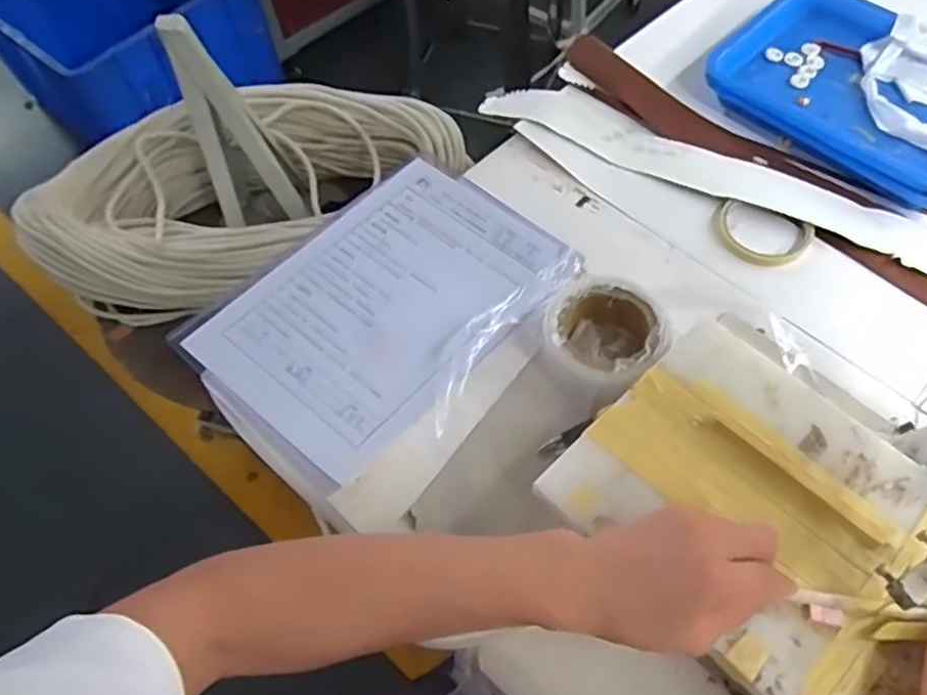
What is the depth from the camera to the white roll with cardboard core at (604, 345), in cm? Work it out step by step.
Opposite edges: (555, 382), (645, 292)
Physical size parallel to the image plane ≈ 10.6 cm
Size in pixels = √((645 - 555)² + (382 - 292)²) = 127 px
Focal length ≈ 680 px
Distance = focal length · physical size / size in pixels = 680 · 10.6 / 127 = 56.8 cm
